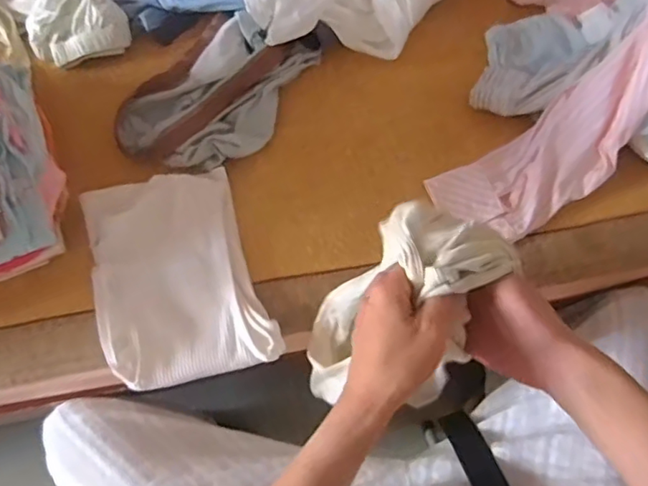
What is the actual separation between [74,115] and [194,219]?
0.20 metres

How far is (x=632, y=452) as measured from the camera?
0.36 meters

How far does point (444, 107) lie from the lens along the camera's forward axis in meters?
0.67

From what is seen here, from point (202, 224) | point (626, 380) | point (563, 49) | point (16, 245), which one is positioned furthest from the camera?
point (563, 49)

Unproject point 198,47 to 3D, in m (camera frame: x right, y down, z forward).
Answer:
(-0.151, -0.234, 0.673)

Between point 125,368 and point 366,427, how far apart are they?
285 mm

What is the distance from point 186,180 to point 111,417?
25.1 centimetres

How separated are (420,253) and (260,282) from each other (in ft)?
0.80

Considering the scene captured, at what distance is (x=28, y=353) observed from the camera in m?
0.57

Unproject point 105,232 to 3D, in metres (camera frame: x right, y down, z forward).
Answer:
(-0.225, -0.011, 0.577)

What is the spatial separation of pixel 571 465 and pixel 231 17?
59.3 centimetres

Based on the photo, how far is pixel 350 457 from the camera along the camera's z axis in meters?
0.35

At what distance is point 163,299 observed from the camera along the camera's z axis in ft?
1.88

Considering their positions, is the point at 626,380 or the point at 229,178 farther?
the point at 229,178

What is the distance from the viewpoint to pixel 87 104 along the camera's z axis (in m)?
0.66

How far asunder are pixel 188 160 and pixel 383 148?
0.730 feet

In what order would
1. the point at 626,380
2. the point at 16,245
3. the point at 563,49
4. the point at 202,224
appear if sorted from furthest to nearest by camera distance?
the point at 563,49, the point at 202,224, the point at 16,245, the point at 626,380

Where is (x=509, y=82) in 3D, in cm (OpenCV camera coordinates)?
(21.0, -18.2, 63.6)

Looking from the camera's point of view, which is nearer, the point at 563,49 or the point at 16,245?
the point at 16,245

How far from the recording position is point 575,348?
372mm

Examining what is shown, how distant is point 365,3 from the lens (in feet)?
2.18

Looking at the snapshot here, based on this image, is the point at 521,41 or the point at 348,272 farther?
the point at 521,41

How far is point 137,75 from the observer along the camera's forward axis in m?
0.67
